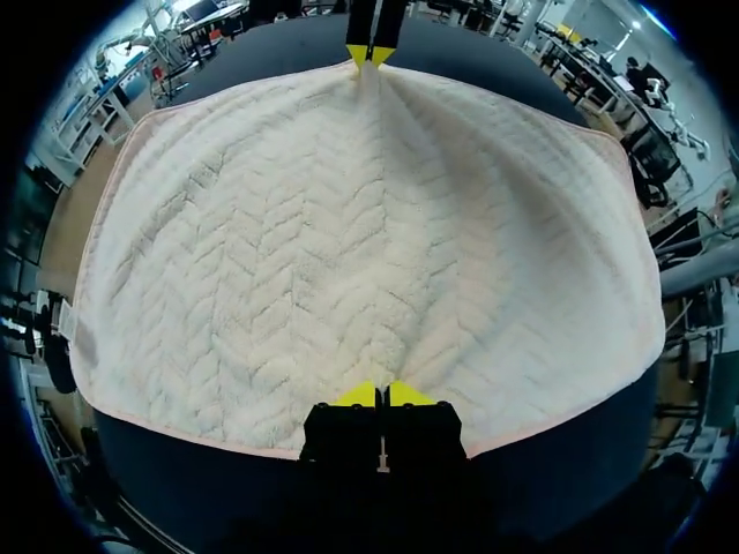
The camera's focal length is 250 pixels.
Operator: In this picture, how far from the camera is the surface at (318, 396)?
A) 11.7 centimetres B) 25.2 centimetres
Robot: A)
Operator: Between the surface at (529, 106) and the surface at (473, 413), which is further from where the shot was taken?
A) the surface at (473, 413) B) the surface at (529, 106)
Robot: B)
Operator: How much distance separates the camera from the surface at (445, 253)?
A) 13.8 centimetres B) 27.6 centimetres C) 55.0 centimetres
Robot: A)
Operator: Could you check which is nearer to the camera, the surface at (289, 432) or the surface at (561, 164)?
A) the surface at (289, 432) B) the surface at (561, 164)
Robot: A)
Operator: what is distance of the surface at (446, 85) to the camera
A) 4.9 centimetres B) 18.0 centimetres C) 7.6 centimetres D) 11.7 centimetres
Robot: B)
